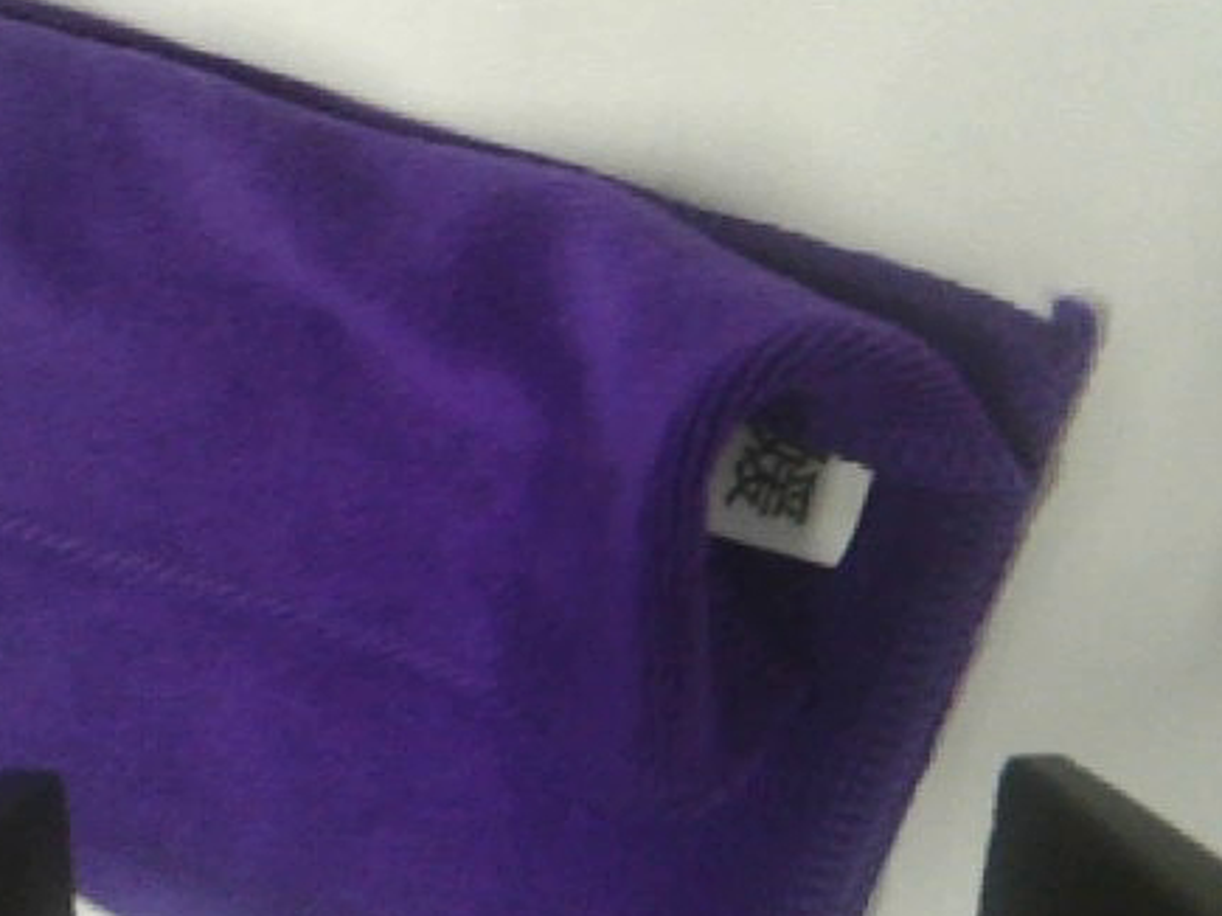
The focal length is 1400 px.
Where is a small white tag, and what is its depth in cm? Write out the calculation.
Location: (793, 487)
Edges: (767, 549), (802, 448)
Span in the image = √((802 - 767)² + (549 - 448)²) = 107 px
Physical span ≈ 1.3 cm
Depth = focal length · physical span / span in the image = 1400 · 1.3 / 107 = 17.0 cm
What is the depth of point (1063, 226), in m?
0.157
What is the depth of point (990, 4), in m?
0.155
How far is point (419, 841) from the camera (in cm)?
19.1
